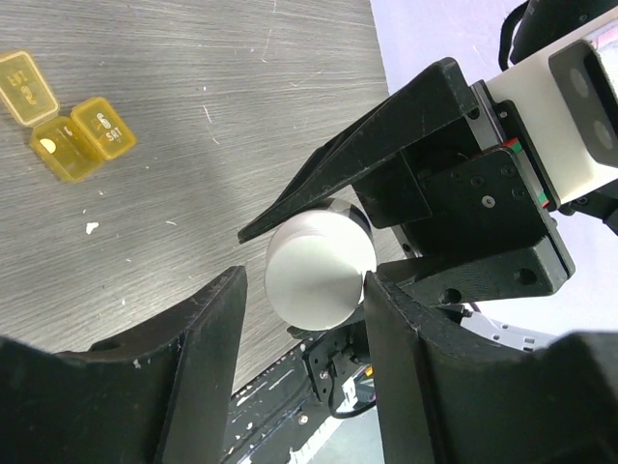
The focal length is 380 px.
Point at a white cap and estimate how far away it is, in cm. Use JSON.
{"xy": [321, 253], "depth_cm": 14.4}
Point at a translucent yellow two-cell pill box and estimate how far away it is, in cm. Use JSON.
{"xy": [73, 145], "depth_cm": 26.1}
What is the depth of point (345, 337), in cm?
48.4
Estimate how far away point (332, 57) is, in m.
0.52
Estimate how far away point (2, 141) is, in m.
0.25
